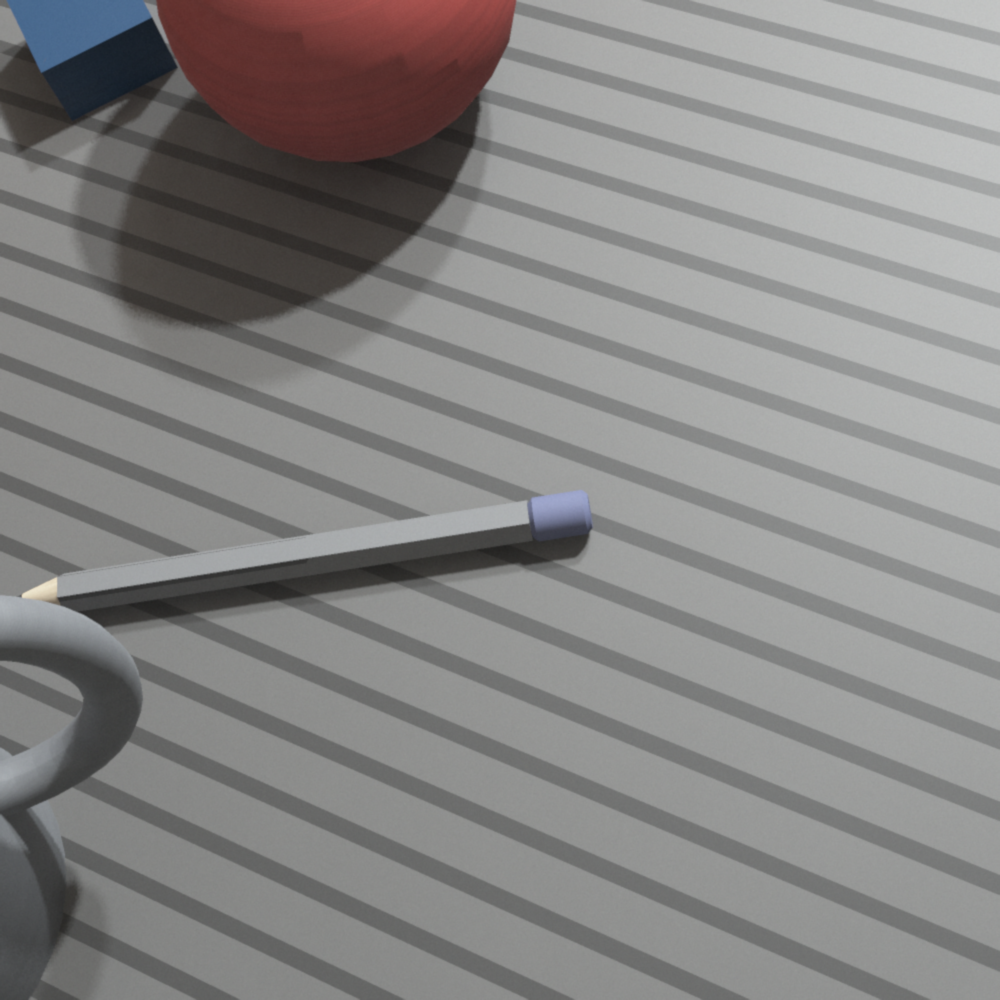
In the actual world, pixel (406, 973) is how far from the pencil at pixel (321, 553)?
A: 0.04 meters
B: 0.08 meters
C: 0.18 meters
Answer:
B
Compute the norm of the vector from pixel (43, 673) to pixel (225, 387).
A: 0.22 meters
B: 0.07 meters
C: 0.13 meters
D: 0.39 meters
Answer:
B
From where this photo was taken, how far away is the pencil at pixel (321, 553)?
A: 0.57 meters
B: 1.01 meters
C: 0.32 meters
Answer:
C
